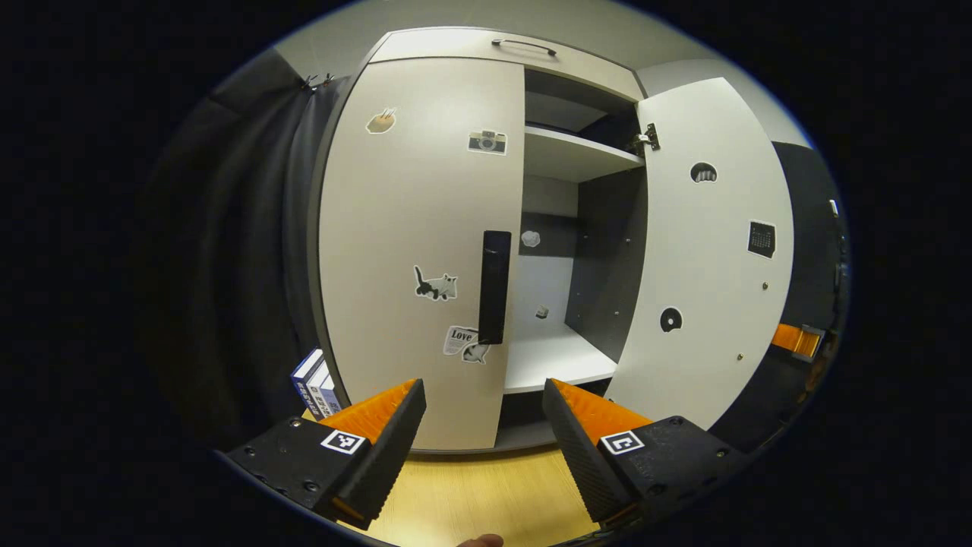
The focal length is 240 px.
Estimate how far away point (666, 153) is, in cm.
25.6
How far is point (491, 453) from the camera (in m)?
0.42
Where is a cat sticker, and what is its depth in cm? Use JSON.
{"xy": [437, 289], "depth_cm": 28.4}
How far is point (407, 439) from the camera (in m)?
0.09
